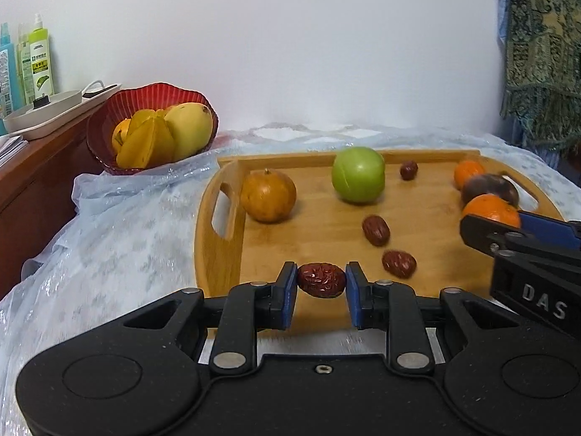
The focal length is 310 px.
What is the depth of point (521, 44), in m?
0.62
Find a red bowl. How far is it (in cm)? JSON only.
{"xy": [154, 97], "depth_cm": 49.9}
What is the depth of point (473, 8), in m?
0.61
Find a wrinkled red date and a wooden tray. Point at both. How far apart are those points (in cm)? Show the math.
Wrinkled red date: at (321, 280), depth ≈ 14.0 cm
Wooden tray: at (325, 223), depth ≈ 30.6 cm
Gap across the image ≈ 1.1 cm
Depth gap = 30.6 − 14.0 = 16.6 cm
Total distance = √(gap across the image² + depth gap²) = √(1.1² + 16.6²) = 16.6 cm
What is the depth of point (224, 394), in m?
0.05
